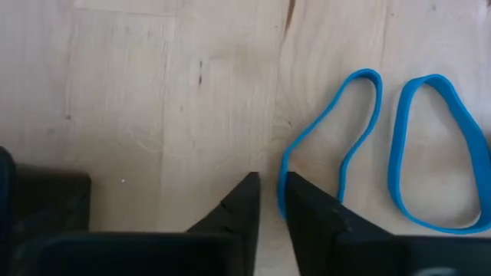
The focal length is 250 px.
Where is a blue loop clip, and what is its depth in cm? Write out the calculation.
Location: (435, 80)
Edge pixels: (439, 75), (439, 230)
Size in the image = 230 - 75 = 155 px
Physical size ≈ 6.6 cm
Depth = focal length * physical size / size in the image = 250 * 6.6 / 155 = 10.6 cm
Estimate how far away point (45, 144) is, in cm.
10.7
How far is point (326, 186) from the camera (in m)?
0.107
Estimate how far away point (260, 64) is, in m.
0.106
